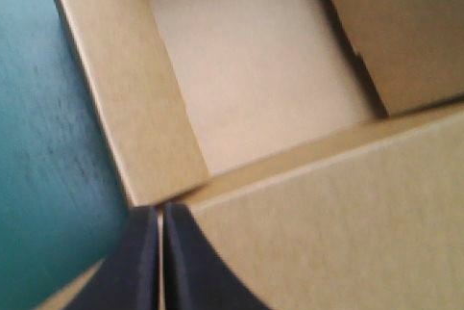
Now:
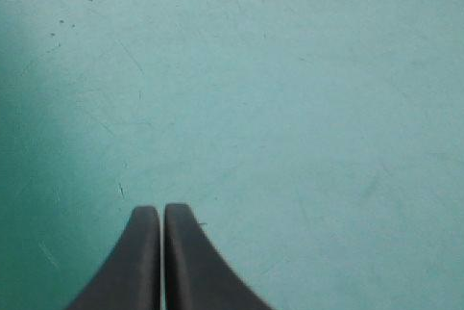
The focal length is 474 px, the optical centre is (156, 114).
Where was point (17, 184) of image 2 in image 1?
out of view
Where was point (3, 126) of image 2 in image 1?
out of view
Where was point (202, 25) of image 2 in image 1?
hidden
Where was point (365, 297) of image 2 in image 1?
out of view
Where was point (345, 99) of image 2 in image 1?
out of view
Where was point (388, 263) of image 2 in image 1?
out of view
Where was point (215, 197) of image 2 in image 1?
out of view
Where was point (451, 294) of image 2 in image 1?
out of view
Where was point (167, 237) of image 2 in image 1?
on the gripper
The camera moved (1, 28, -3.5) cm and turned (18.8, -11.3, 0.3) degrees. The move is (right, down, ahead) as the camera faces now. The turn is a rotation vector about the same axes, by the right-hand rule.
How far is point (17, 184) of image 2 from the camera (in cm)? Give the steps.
In image 1: out of view, so can't triangulate
Depth ~ 28.9 cm
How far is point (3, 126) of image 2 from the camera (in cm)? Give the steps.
In image 1: out of view, so can't triangulate
Depth ~ 31.3 cm
